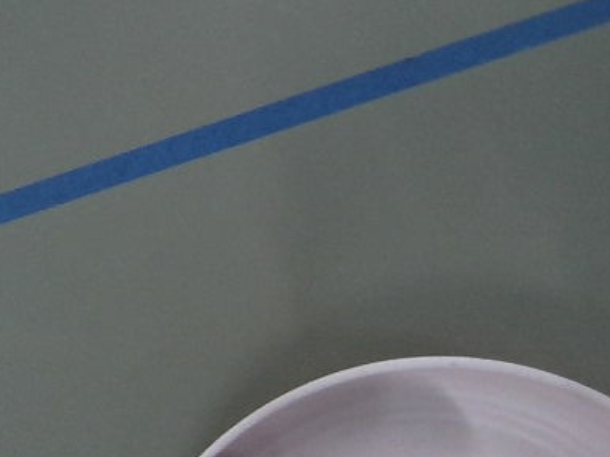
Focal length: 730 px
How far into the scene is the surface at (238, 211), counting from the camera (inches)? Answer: 9.5 inches.
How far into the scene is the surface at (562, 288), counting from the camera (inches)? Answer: 9.7 inches.
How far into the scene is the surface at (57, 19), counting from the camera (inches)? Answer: 9.6 inches.
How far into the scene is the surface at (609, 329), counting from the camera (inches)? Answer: 9.7 inches.
